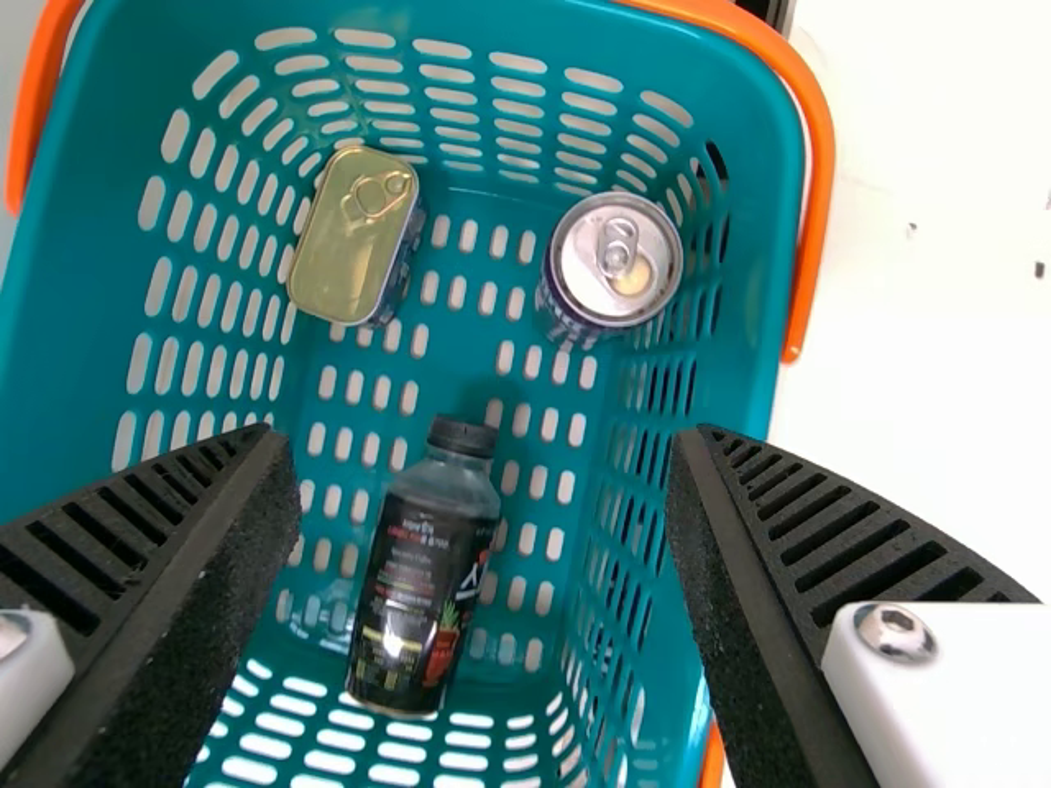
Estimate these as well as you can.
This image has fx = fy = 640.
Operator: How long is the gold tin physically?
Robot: 10.0 cm
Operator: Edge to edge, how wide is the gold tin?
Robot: 5.9 cm
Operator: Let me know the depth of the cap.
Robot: 35.7 cm
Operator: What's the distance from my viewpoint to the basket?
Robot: 27.7 cm
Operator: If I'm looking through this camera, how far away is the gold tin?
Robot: 36.6 cm
